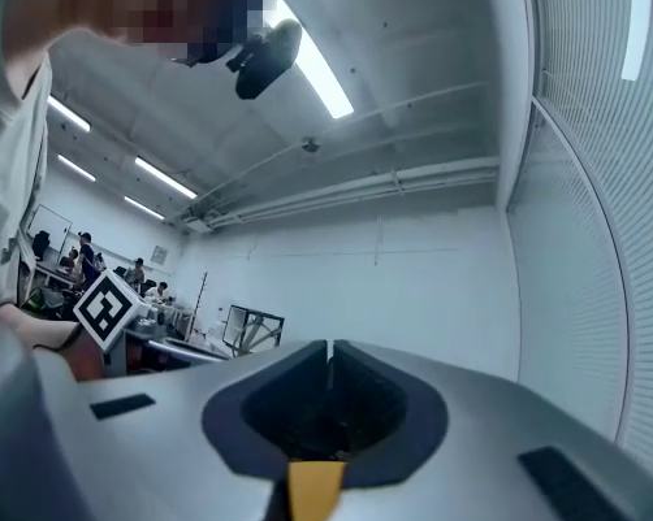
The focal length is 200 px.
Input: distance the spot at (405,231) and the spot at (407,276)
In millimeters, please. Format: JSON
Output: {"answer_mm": 528}
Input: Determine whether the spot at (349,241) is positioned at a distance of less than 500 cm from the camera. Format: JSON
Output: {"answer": true}
